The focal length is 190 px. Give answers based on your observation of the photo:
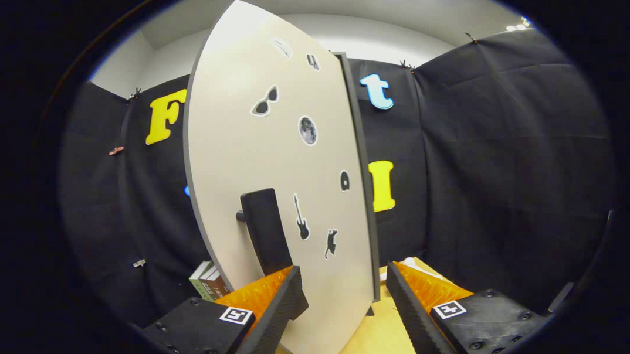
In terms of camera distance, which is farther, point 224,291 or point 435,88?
point 435,88

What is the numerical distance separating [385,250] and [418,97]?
1.171 meters

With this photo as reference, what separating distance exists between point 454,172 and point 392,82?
72.6 centimetres

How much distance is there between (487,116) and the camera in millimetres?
571

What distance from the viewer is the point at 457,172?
0.839 meters

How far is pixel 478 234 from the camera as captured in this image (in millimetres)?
698

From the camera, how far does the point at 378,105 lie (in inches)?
38.09

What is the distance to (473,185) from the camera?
73.2cm

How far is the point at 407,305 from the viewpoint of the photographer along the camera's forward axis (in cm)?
7.4

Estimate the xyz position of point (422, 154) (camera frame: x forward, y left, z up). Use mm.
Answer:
(1050, -657, 170)

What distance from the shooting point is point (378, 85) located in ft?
3.134

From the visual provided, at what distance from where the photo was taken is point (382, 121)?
0.999 metres

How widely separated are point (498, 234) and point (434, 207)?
476mm

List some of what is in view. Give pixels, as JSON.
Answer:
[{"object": "dark upright handle", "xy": [266, 232]}, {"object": "pale cabinet door", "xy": [266, 162]}, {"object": "wooden tabletop", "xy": [376, 343]}]

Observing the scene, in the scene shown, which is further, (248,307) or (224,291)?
(224,291)

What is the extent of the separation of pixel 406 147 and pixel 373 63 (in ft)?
2.171

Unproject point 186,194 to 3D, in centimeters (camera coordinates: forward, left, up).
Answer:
(72.5, 58.2, -7.7)

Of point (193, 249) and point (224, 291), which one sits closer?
point (224, 291)
